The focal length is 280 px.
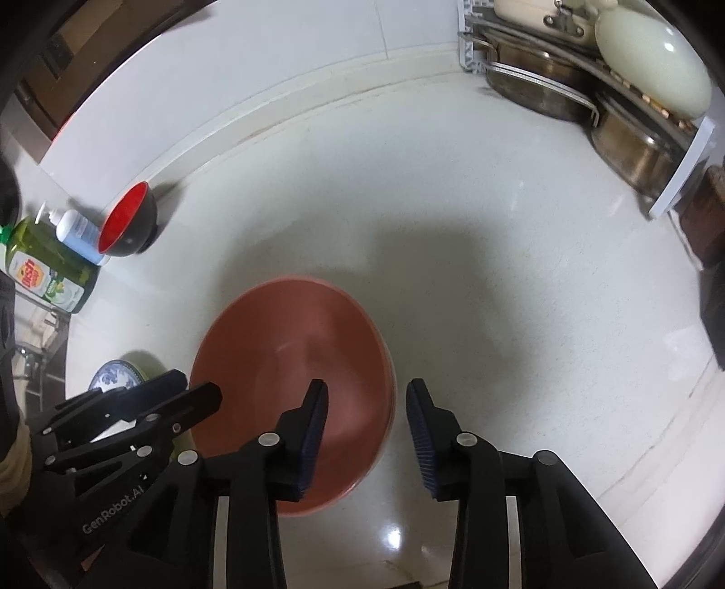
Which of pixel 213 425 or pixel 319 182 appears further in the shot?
pixel 319 182

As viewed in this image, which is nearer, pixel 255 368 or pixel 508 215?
pixel 255 368

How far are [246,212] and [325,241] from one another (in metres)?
0.111

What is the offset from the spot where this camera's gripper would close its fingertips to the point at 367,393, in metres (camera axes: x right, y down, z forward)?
(-0.001, 0.006, 0.015)

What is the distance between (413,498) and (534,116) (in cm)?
45.0

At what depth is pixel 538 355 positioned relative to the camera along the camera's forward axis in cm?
16.7

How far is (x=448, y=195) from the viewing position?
228mm

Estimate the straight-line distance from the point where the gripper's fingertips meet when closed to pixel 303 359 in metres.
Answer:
0.053

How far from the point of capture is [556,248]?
0.627ft

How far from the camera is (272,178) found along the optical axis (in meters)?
0.282

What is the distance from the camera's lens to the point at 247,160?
31.0cm

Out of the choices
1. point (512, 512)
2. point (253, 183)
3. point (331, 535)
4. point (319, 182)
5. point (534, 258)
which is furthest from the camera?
point (253, 183)

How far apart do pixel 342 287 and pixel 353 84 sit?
13.26 inches

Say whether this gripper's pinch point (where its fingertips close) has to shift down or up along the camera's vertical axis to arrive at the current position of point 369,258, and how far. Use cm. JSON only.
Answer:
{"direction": "up", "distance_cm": 7.9}

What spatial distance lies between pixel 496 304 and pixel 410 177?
145 millimetres

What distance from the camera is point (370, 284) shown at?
210 mm

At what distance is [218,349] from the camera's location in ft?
0.499

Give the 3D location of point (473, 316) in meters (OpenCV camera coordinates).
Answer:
(0.075, 0.003, 0.186)

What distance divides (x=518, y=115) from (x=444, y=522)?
44.4 centimetres

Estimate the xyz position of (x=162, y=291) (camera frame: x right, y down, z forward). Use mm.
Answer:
(-233, -24, 258)

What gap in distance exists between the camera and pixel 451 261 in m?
0.205

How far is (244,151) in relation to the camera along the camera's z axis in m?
0.322

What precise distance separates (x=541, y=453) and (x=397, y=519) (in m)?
0.128

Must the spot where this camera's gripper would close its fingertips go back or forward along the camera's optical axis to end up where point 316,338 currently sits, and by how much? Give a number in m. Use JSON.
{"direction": "forward", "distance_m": 0.033}

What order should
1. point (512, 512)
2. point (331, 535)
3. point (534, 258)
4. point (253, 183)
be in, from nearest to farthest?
point (512, 512) < point (331, 535) < point (534, 258) < point (253, 183)

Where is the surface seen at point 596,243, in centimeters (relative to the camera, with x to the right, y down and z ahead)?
(20.8, -6.2, 18.4)

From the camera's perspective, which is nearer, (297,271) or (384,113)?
(297,271)
